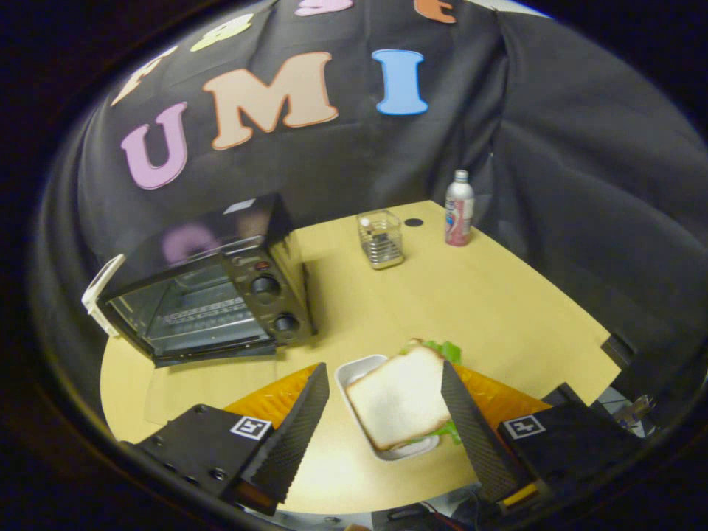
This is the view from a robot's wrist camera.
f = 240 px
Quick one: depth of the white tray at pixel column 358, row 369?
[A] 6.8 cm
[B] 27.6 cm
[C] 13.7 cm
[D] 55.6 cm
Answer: [B]
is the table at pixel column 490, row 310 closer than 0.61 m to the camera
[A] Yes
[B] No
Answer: [A]
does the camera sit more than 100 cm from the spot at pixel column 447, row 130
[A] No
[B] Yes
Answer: [A]
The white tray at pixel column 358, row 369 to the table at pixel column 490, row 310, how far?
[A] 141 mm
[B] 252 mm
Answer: [B]
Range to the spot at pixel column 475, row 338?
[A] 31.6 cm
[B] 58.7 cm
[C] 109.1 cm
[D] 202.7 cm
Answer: [A]
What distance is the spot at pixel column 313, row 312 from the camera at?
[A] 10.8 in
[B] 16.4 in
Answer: [B]
